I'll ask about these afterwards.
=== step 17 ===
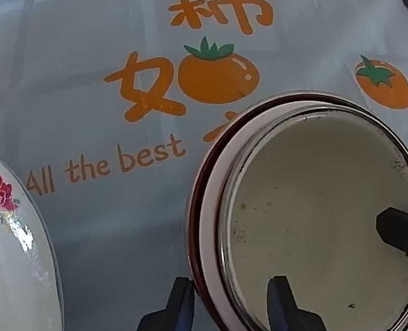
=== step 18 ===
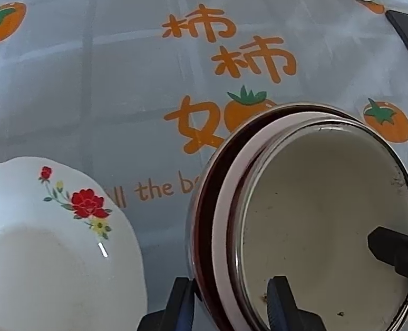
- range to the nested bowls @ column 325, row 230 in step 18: 16.1 cm
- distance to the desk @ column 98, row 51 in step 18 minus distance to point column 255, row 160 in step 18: 18.3 cm
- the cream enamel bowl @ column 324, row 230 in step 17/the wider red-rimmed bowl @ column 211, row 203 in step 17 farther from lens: the cream enamel bowl
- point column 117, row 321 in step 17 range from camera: 16.0 cm
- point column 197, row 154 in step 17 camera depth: 19.9 cm
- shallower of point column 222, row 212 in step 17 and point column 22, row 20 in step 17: point column 222, row 212 in step 17
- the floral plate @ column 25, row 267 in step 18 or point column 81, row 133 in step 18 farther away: point column 81, row 133 in step 18
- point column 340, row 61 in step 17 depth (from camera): 24.5 cm
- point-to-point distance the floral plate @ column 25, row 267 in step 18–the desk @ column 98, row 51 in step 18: 21.4 cm
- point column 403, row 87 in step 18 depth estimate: 32.9 cm
